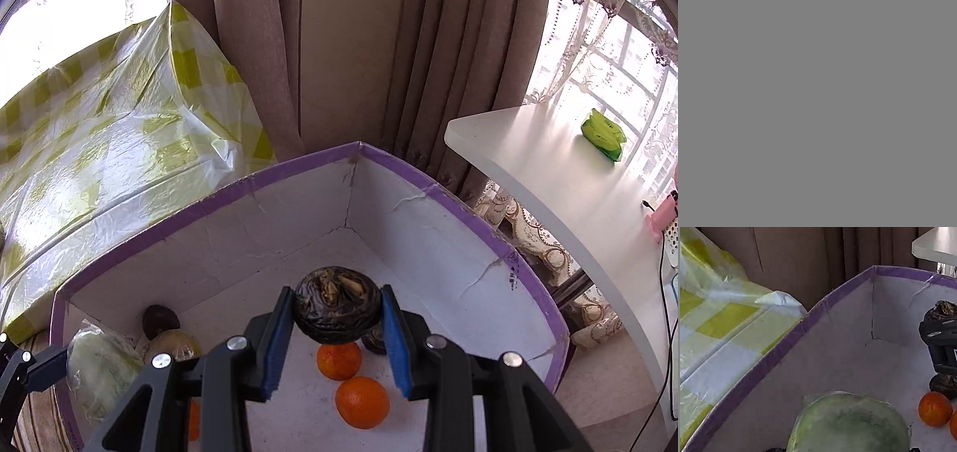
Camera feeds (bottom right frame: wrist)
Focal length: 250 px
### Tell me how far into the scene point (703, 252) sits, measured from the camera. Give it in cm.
29.9 cm

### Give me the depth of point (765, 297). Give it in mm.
280 mm

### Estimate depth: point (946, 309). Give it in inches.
6.7 in

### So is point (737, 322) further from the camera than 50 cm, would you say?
no

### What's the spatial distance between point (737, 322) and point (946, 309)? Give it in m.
0.194 m

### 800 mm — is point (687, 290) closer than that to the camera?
yes

